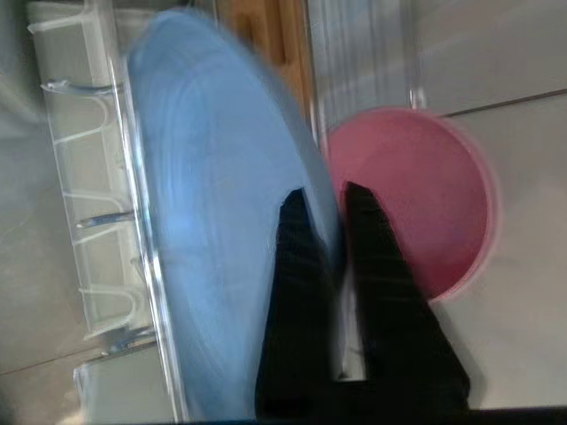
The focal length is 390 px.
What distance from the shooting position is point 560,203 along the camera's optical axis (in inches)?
10.52

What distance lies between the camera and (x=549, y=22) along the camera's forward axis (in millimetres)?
252

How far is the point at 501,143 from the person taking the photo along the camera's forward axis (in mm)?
302

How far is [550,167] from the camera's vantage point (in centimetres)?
26.9

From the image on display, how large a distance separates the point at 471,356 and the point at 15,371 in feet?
2.287

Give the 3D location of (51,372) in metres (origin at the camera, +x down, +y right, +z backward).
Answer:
(0.273, -0.396, -0.655)

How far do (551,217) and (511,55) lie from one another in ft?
0.415

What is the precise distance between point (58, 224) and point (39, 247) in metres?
0.048

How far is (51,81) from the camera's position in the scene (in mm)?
487

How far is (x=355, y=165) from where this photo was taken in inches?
10.39

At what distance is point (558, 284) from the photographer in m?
0.278

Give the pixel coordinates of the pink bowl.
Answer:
(412, 195)

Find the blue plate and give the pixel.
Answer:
(205, 207)

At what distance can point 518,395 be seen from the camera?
0.329 m

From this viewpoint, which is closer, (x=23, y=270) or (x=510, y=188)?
(x=510, y=188)

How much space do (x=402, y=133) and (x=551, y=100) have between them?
116 mm

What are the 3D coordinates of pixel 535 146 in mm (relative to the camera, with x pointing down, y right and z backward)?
(-49, 189, -277)

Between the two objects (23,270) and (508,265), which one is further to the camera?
(23,270)

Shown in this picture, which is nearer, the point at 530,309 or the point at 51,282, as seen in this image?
the point at 530,309
